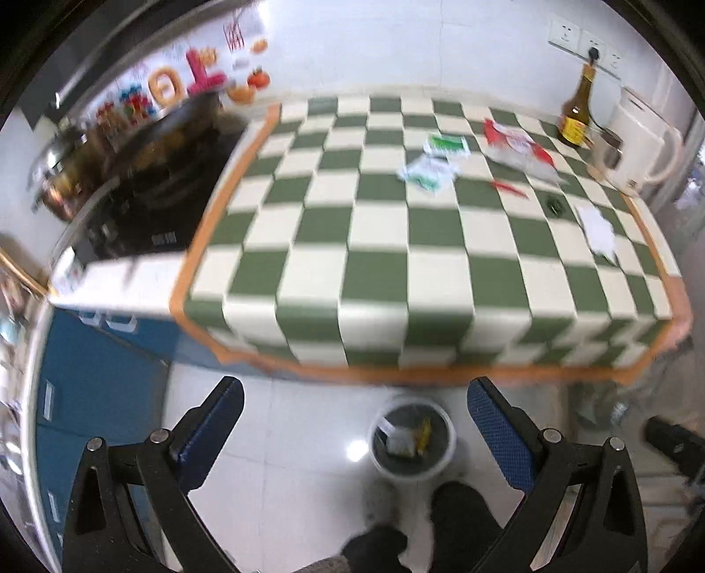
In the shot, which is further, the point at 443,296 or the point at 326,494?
the point at 326,494

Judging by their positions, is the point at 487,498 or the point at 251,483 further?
the point at 251,483

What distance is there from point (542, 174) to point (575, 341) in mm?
305

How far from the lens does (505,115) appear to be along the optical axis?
48.4 centimetres

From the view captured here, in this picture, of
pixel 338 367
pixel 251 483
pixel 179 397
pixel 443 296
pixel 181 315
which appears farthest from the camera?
pixel 179 397

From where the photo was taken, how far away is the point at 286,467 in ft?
2.889

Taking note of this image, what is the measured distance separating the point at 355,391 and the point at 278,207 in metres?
0.810

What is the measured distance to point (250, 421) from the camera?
0.977m

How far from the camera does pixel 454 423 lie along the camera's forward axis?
2.978 ft

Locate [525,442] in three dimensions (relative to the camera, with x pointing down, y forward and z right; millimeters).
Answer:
(47, 65, 56)

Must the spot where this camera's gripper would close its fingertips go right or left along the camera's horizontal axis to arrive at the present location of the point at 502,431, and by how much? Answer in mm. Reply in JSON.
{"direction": "right", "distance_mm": 55}

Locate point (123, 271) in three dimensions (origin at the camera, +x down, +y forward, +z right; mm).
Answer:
(-52, 370, -439)

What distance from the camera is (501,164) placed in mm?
387

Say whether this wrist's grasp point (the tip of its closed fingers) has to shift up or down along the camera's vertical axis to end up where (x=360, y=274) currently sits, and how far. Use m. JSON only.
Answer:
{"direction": "up", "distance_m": 0.062}

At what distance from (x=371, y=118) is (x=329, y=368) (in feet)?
1.683

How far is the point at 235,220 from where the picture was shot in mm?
373

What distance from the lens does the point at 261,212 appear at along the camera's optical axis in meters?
0.374

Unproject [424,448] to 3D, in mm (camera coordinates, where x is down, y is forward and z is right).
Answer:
(490, 767, 230)

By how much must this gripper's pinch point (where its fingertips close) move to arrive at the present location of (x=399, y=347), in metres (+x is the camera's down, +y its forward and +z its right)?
(0.027, 0.199, 0.057)

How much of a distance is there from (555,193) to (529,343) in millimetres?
274

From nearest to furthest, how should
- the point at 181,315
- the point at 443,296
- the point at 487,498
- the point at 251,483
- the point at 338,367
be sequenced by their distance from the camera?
the point at 443,296
the point at 181,315
the point at 338,367
the point at 487,498
the point at 251,483

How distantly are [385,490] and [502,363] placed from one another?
2.416 ft

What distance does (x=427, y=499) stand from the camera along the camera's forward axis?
0.780 m

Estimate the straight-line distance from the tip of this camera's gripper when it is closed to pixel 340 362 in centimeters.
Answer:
26.1

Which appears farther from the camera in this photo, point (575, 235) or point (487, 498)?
point (487, 498)

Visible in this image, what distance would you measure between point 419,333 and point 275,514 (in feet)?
3.372

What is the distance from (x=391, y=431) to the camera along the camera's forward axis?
73.6 centimetres
